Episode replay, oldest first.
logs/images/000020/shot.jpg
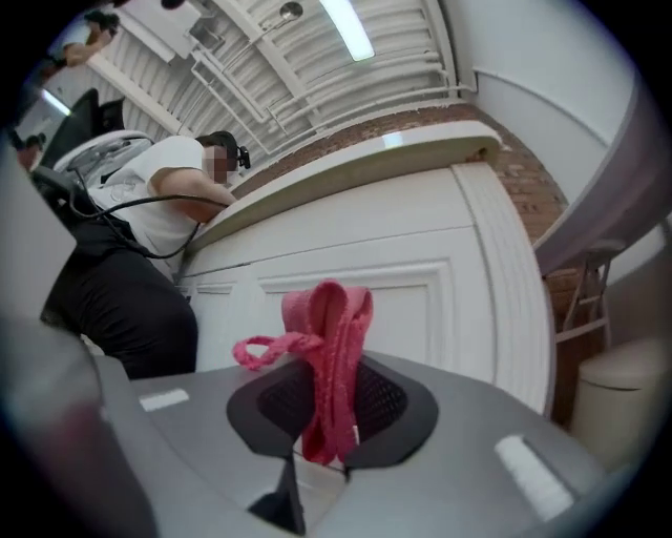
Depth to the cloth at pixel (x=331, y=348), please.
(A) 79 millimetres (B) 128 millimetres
A

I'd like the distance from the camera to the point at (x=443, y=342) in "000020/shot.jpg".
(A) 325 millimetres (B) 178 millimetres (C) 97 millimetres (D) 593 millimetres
C

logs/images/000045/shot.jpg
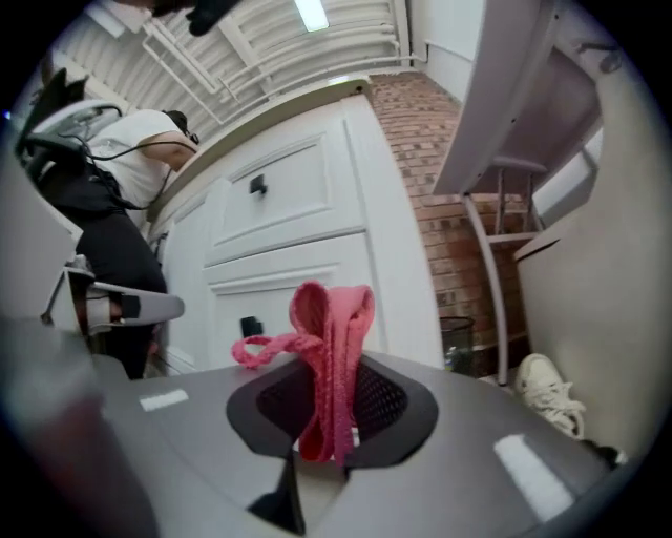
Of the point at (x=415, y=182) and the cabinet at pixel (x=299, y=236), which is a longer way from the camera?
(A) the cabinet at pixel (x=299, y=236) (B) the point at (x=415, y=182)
B

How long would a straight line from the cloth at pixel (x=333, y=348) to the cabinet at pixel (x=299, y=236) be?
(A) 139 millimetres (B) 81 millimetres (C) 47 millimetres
A

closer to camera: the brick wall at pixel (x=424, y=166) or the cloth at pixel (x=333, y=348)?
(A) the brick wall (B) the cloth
B

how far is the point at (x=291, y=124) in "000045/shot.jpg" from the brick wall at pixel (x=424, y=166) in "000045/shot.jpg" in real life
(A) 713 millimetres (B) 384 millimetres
A

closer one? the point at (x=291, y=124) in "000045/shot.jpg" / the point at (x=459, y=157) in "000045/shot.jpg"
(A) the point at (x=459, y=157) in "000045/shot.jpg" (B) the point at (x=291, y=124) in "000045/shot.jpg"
B

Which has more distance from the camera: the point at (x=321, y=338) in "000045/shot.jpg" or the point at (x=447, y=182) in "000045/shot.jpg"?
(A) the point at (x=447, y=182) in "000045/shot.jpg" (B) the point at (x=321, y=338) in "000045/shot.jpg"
A

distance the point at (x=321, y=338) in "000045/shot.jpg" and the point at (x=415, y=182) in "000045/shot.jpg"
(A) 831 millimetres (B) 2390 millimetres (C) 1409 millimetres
A

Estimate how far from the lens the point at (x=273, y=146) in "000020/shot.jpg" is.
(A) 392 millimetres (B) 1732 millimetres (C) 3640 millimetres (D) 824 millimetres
B

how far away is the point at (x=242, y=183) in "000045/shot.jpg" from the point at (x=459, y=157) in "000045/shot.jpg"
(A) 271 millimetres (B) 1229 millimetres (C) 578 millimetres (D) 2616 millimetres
C

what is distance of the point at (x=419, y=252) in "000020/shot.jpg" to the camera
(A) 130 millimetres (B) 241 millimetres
A

